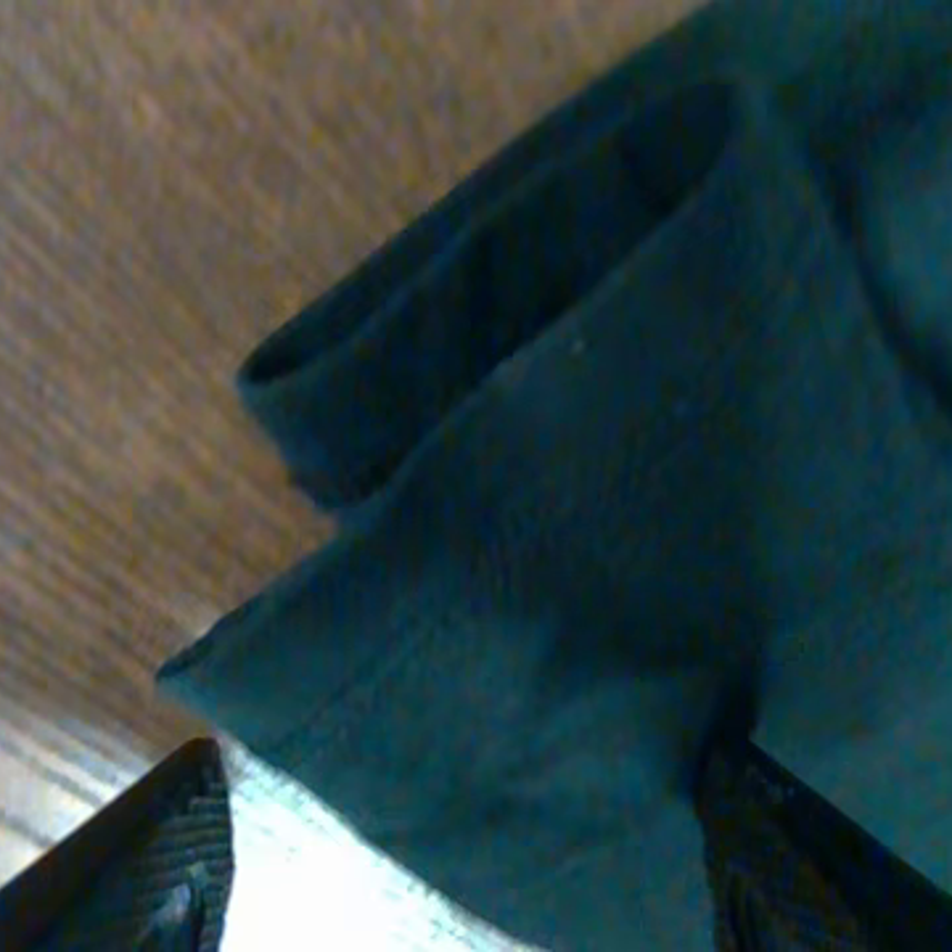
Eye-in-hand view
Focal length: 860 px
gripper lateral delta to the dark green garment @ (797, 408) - 3.1 cm to the right
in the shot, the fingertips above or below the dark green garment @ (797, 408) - below
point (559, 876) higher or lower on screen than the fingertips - lower
